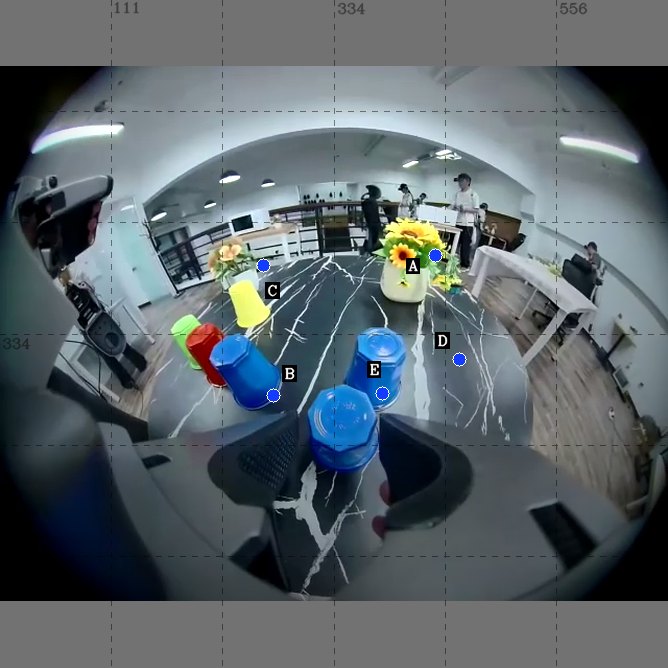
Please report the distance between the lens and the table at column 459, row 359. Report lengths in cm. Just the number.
21.9

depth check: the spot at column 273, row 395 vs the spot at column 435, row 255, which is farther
spot at column 435, row 255

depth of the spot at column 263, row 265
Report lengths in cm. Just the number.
266.5

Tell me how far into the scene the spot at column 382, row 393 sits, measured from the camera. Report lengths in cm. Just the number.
16.2

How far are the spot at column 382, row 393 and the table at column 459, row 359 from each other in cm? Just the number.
16.3

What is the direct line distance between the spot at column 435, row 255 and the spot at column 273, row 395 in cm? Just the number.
36.1

